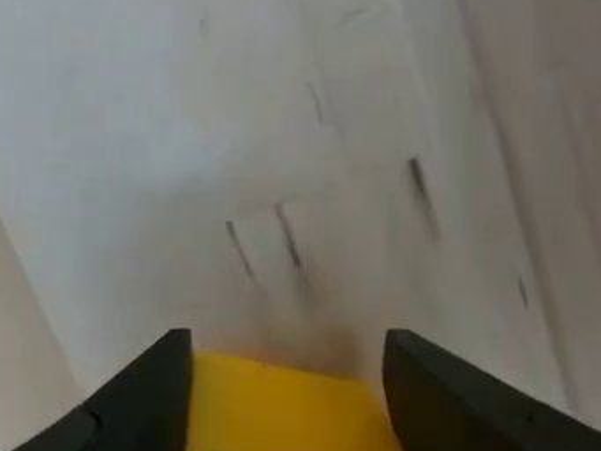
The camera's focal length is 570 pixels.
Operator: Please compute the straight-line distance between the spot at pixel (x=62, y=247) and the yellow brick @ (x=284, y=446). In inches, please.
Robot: Straight line: 2.3 inches.
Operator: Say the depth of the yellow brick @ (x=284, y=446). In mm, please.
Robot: I'd estimate 90 millimetres.
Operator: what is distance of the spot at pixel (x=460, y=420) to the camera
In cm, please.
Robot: Somewhere near 7.7 centimetres.
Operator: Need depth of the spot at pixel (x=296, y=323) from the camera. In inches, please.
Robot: The spot at pixel (x=296, y=323) sits about 4.4 inches away.
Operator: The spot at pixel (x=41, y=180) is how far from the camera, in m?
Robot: 0.106 metres from the camera.
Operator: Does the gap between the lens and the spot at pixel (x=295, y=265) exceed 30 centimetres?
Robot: no
